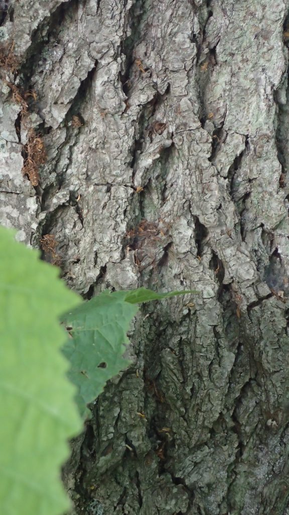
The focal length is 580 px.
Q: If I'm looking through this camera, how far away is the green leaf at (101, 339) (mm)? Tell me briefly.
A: Maybe 340 mm.
